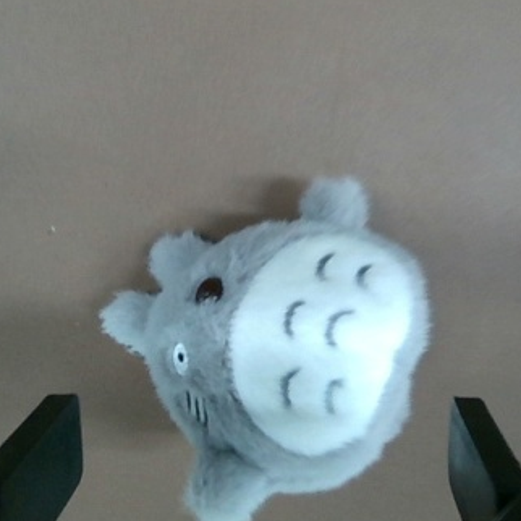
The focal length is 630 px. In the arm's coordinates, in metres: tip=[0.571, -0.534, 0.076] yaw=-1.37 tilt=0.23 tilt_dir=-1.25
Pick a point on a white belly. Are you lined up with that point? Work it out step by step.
White belly: pixel (292, 343)
Spot straight below the gripper: (259, 418)
Gap right in the image: about 0.009 m
Gap up in the image: about 0.021 m
Image right, in the arm's axes = (cos(yaw), sin(yaw)) = (cos(-1.37), sin(-1.37)) = (0.199, -0.980)
Image up, in the arm's axes = (-sin(yaw), cos(yaw)) = (0.980, 0.199)
Move = gap right * image right + gap up * image up = 0.009 * (0.199, -0.980) + 0.021 * (0.980, 0.199) = (0.022, -0.005) m
New position = tip + move = (0.571, -0.534) + (0.022, -0.005) = (0.593, -0.539) m
Length of the move = sqrt(0.022^2 + (-0.005)^2) = 0.023 m
Lined up (within 0.02 m)? 0.023 >= 0.02, so no
